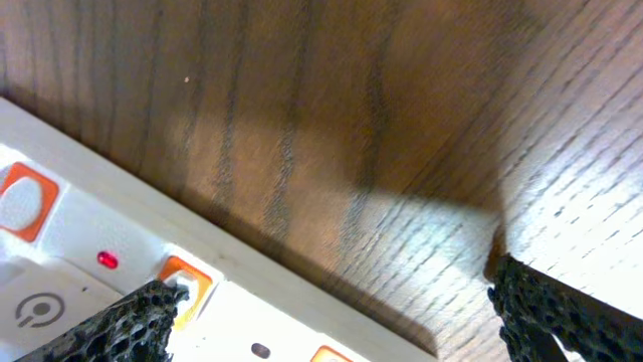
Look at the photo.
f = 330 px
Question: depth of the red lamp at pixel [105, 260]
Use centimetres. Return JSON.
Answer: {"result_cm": 10.1}

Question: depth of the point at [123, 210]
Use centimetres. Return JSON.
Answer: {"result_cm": 10.1}

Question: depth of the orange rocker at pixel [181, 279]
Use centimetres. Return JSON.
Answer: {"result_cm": 10.3}

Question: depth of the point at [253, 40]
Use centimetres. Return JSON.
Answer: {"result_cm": 9.1}

